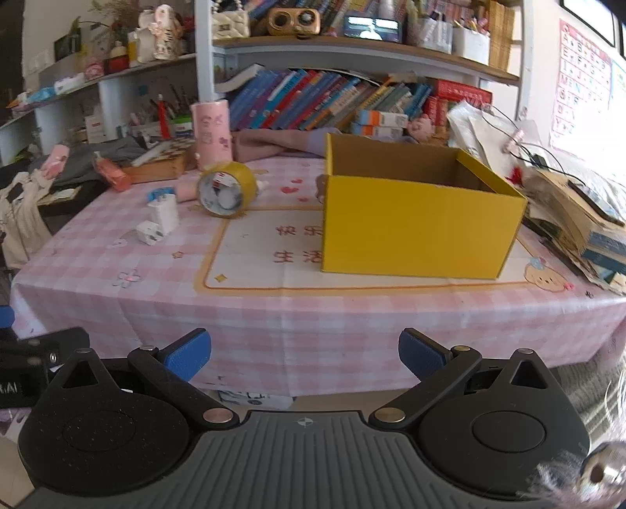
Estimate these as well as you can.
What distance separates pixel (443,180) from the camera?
Approximately 453 mm
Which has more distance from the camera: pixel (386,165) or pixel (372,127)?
Pixel (372,127)
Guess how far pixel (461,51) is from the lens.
Approximately 553 mm
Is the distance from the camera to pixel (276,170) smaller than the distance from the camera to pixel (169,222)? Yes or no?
No
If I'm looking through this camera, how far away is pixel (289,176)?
Approximately 586 mm
